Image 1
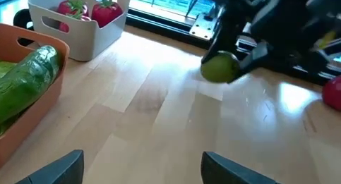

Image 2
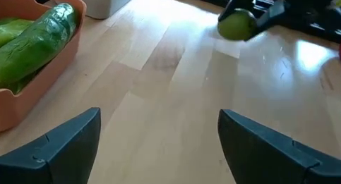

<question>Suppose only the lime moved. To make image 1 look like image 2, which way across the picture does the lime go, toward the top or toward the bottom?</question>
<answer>toward the top</answer>
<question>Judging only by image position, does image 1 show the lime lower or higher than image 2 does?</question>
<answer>lower</answer>
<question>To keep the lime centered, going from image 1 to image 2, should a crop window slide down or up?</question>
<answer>up</answer>
